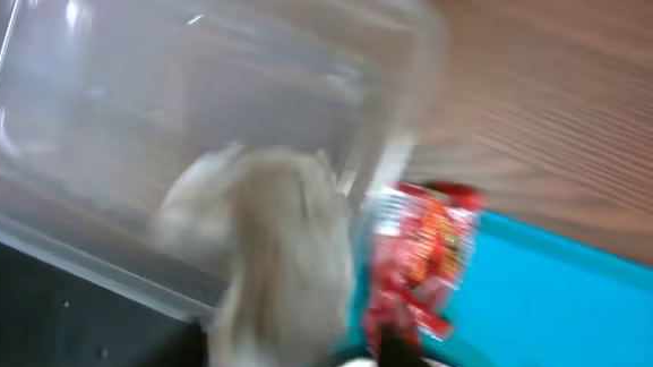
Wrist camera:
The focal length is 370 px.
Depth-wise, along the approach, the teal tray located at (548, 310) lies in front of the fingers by 5.4 inches.
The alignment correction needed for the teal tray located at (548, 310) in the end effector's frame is 7.5 inches to the right and 4.6 inches down.
